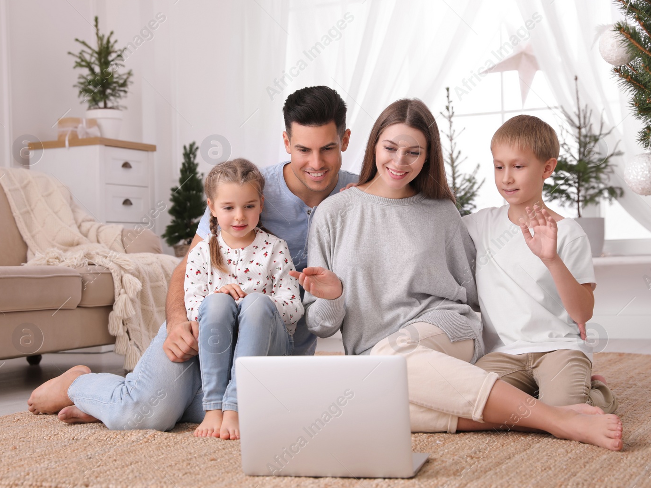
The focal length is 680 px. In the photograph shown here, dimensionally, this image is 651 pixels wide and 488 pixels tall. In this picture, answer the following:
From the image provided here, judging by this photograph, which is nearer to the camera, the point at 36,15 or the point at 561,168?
the point at 561,168

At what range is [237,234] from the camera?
1538mm

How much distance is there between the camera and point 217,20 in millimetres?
4182

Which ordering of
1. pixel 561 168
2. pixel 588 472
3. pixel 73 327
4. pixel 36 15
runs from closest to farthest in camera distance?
pixel 588 472 → pixel 73 327 → pixel 561 168 → pixel 36 15

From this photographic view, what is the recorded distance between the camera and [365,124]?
3.58 meters

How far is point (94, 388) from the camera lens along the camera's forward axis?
1.56 m

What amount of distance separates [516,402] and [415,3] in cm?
279

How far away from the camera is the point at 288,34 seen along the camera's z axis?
3.90m

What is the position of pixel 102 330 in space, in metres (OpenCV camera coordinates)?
(-0.82, 0.32, 2.50)

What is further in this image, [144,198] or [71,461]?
[144,198]

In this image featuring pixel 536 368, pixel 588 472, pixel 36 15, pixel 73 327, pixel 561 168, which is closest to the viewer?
pixel 588 472

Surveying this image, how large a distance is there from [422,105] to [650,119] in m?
0.67

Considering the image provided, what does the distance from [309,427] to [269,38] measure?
330 cm

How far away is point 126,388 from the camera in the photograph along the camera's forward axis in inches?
58.9

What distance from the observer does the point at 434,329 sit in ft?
4.72

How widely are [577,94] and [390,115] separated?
206 centimetres

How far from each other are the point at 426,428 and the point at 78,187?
286cm

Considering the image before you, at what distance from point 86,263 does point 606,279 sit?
96.0 inches

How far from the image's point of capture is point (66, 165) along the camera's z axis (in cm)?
370

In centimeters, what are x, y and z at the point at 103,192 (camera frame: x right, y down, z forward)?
(-120, -28, 365)

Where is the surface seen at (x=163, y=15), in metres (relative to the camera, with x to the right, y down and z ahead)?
(-1.04, -1.47, 4.37)

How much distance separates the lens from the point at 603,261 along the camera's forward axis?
3.11m
